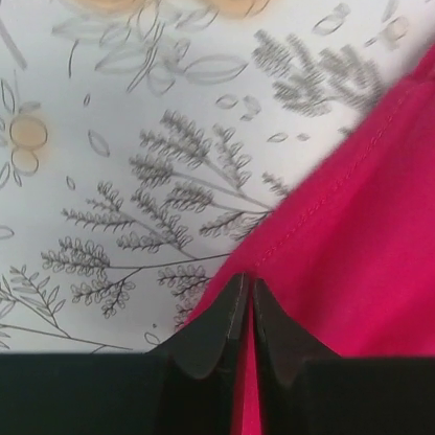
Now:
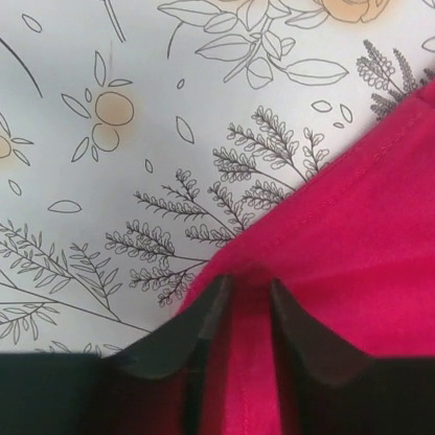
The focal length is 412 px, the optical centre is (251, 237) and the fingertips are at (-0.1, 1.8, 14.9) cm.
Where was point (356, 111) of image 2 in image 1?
[261, 101]
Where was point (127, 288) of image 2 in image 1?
[70, 303]
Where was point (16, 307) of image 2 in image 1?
out of view
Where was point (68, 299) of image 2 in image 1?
[16, 322]
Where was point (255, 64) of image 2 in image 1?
[155, 70]
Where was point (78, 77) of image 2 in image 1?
out of view
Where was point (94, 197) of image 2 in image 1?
[24, 220]
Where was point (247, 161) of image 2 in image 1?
[163, 165]
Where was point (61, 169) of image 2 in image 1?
out of view
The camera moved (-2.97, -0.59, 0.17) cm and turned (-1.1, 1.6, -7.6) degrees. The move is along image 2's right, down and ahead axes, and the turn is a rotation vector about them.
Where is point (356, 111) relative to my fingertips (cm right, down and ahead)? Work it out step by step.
Match in image 1: (261, 101)
Lens distortion: small
Corrected for the turn = (261, 101) rotated by (1.1, -1.6, 7.6) degrees = (268, 94)
Disparity in x = 268 - 356 = -88 px
Pixels from centre = 268 - 251 = 17 px
Depth = (focal length * move right - pixels from centre * move ahead) / disparity = (412 * (-2.97) - 17 * 0.17) / (-88) = (-1223.64 - 2.89) / (-88) = -1226.53 / (-88) = 13.9 cm
Right of the camera = (x - centre x) * depth / focal length = (356 - 251) * 13.9 / 412 = 3.5 cm
Down from the camera = (y - centre y) * depth / focal length = (111 - 237) * 13.9 / 412 = -4.3 cm
Offset = (right, down, depth) - fingertips = (3.5, -4.3, 13.9) - (-0.1, 1.8, 14.9) = (3.6, -6.1, -1.0) cm
If I closed now, would that point be between the fingertips? no
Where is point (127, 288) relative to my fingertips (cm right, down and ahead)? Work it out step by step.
Match in image 1: (70, 303)
Lens distortion: small
Corrected for the turn = (70, 303) rotated by (1.1, -1.6, 7.6) degrees = (50, 270)
Disparity in x = 50 - 127 = -77 px
Pixels from centre = 50 - 251 = -201 px
Depth = (focal length * move right - pixels from centre * move ahead) / disparity = (412 * (-2.97) - (-201) * 0.17) / (-77) = (-1223.64 - (-34.17)) / (-77) = -1189.47 / (-77) = 15.4 cm
Right of the camera = (x - centre x) * depth / focal length = (127 - 251) * 15.4 / 412 = -4.6 cm
Down from the camera = (y - centre y) * depth / focal length = (288 - 237) * 15.4 / 412 = 1.9 cm
Offset = (right, down, depth) - fingertips = (-4.6, 1.9, 15.4) - (-0.1, 1.8, 14.9) = (-4.5, 0.1, 0.5) cm
If I closed now, would that point be between the fingertips? maybe
